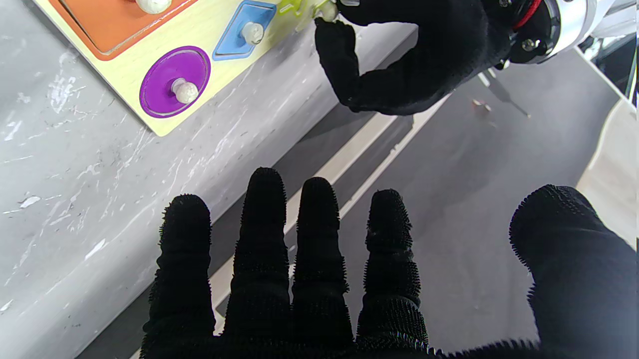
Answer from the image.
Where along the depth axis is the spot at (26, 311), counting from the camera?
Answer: 203 mm
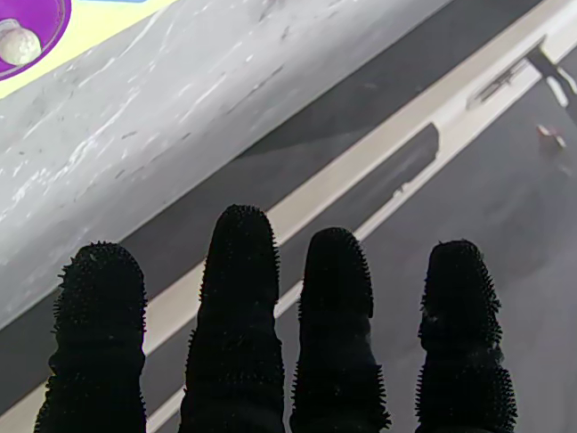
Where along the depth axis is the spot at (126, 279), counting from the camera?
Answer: 110 mm
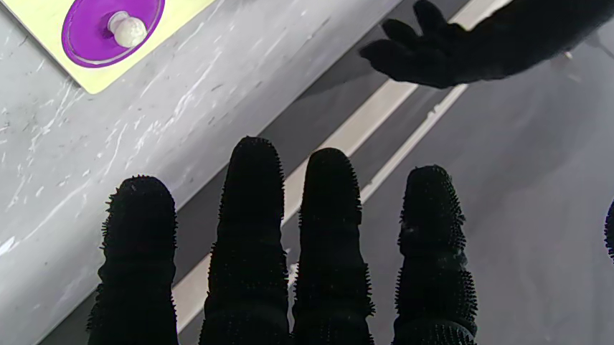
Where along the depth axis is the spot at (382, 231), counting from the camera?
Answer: 552 mm
